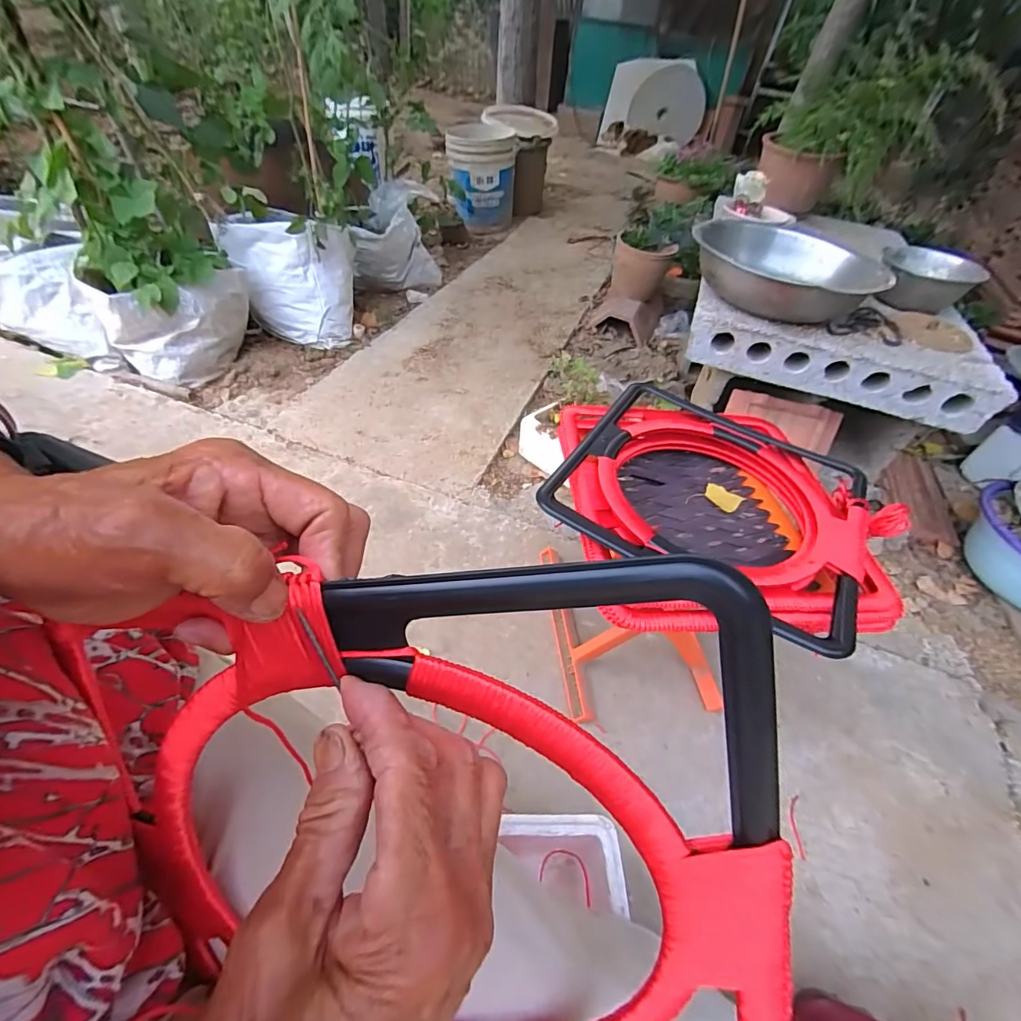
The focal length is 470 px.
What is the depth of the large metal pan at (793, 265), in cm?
82.0
